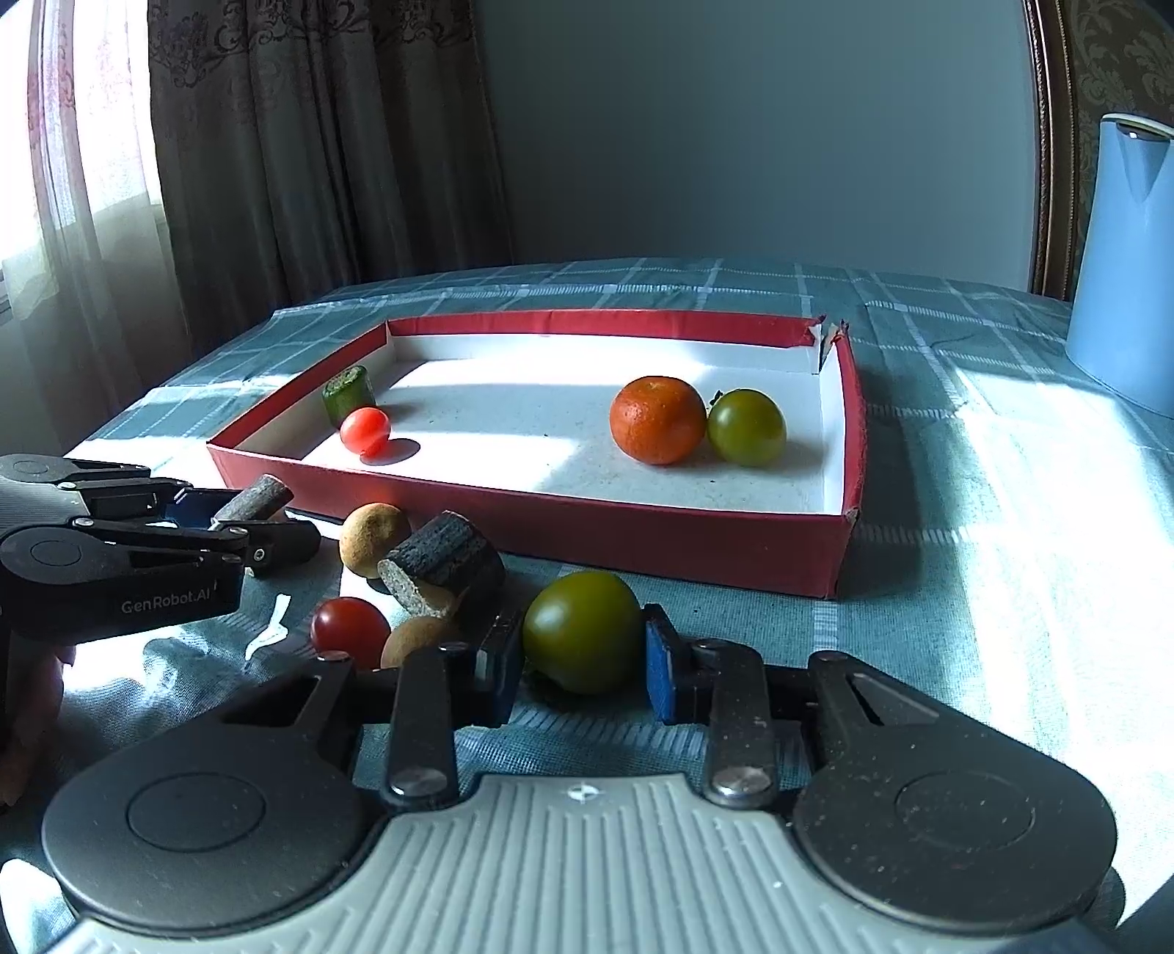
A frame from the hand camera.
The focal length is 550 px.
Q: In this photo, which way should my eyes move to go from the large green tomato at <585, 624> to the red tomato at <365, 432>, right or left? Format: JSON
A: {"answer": "left"}
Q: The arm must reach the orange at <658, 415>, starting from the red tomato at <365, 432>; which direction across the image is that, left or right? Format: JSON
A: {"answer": "right"}
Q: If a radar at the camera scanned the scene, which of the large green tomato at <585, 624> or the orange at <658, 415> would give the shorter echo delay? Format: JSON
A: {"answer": "the large green tomato"}
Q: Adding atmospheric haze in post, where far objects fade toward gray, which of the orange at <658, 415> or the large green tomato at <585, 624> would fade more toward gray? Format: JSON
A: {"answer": "the orange"}
